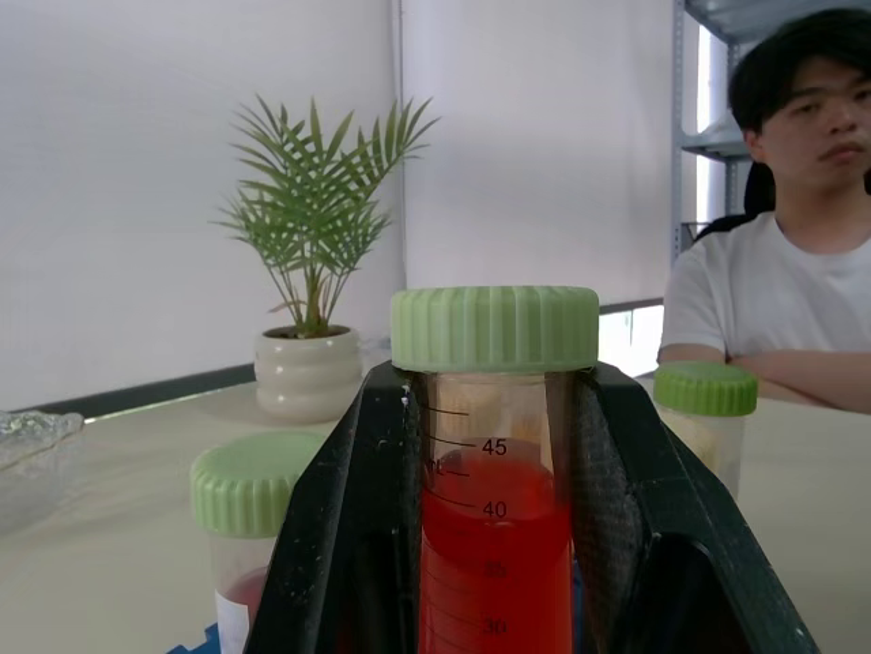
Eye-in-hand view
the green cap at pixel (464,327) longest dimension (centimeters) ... 3.1
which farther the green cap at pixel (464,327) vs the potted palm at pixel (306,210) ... potted palm
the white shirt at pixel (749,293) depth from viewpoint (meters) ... 0.830
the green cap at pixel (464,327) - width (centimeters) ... 1.2
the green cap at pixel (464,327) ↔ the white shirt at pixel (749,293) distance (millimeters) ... 900
